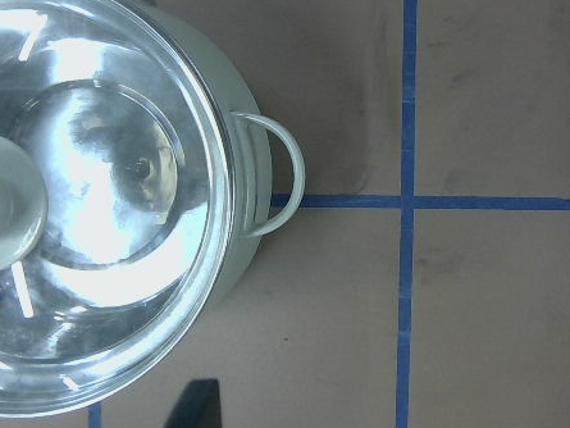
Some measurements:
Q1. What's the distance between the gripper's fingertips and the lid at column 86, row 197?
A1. Distance is 319 millimetres.

